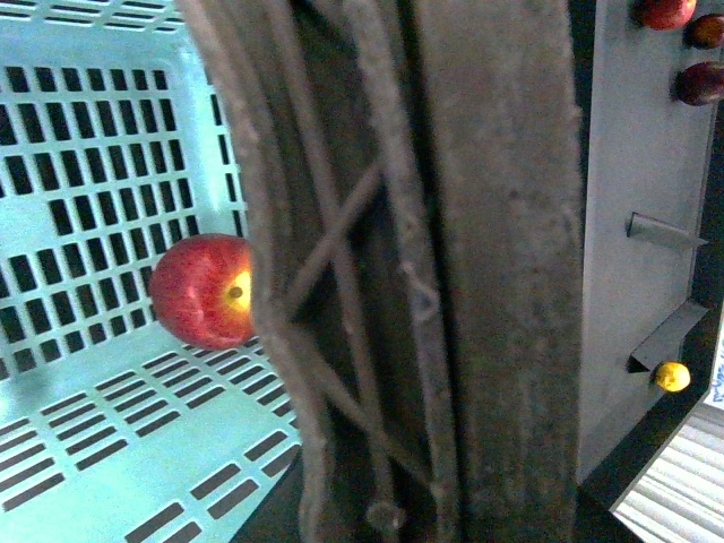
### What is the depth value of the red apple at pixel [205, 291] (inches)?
10 inches.

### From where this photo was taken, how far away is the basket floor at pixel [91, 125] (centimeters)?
26 centimeters.

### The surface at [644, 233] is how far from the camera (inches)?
34 inches.

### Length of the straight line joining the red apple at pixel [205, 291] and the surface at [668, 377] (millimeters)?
1159 millimeters.

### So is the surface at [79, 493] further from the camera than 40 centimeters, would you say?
No.

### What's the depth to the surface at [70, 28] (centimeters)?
24 centimeters.

